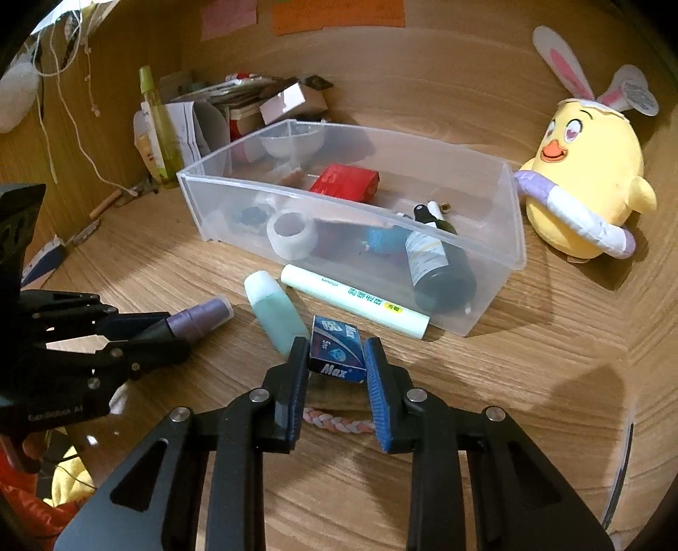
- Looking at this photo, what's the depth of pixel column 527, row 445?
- About 4.7 centimeters.
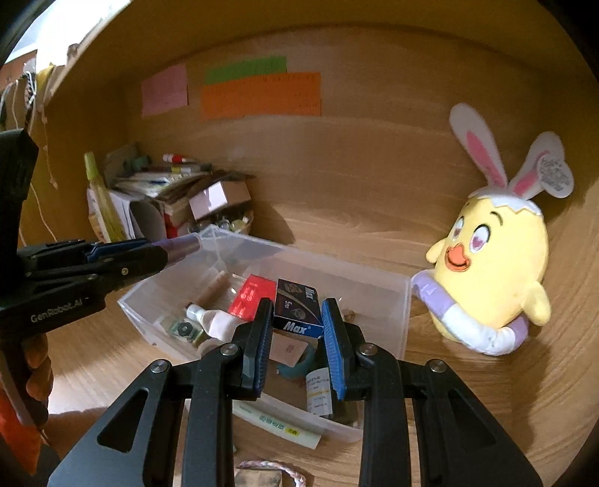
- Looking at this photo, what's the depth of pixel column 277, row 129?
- About 30.2 centimeters.
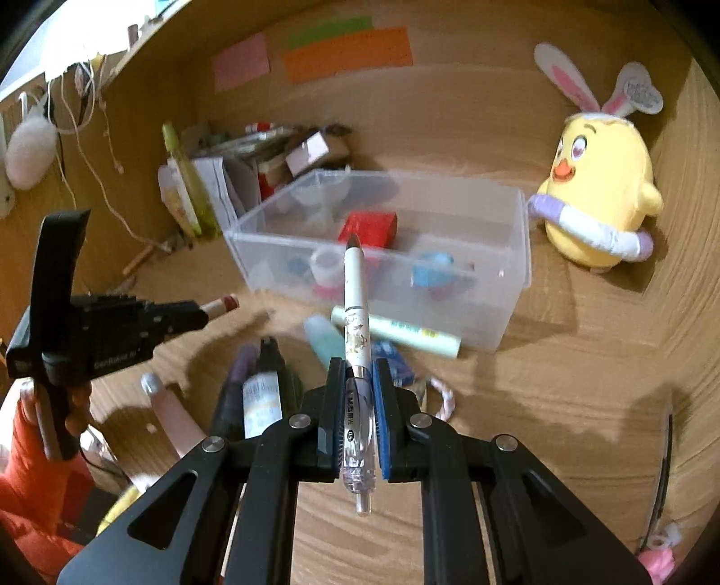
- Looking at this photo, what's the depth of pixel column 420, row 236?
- About 32.1 centimeters.
